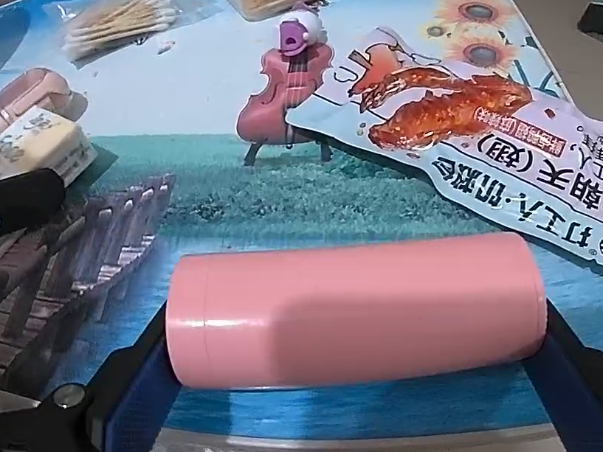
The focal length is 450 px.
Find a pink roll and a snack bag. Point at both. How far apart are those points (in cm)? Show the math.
Pink roll: at (415, 308), depth ≈ 9.5 cm
Snack bag: at (509, 152), depth ≈ 15.9 cm
Offset in the image plane ≈ 5.7 cm
Depth offset = 15.9 - 9.5 = 6.4 cm
Distance = sqrt(offset in the image plane^2 + depth offset^2) = sqrt(5.7^2 + 6.4^2) = 8.6 cm
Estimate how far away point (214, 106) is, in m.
0.196
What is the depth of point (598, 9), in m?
1.148
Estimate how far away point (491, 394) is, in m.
0.108
